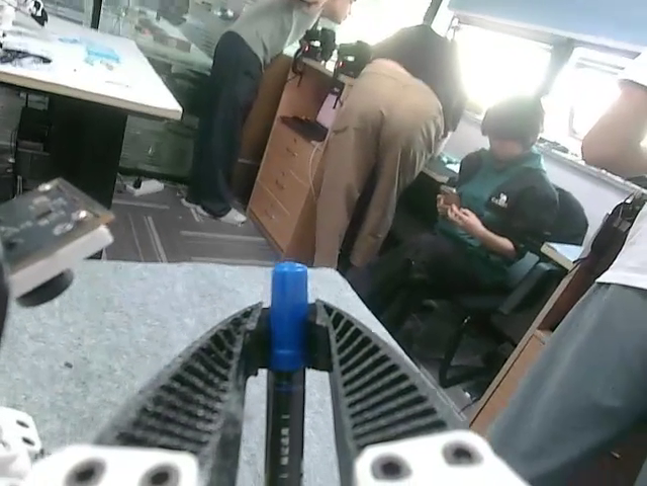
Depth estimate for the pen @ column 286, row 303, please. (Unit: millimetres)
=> 127mm
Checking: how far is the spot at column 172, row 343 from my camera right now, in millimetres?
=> 516mm
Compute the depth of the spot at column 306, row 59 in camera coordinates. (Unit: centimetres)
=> 207.2cm
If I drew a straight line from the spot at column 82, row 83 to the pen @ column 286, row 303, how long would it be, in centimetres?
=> 125.0cm
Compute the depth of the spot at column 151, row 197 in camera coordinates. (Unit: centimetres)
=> 214.6cm
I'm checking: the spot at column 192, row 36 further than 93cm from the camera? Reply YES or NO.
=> YES
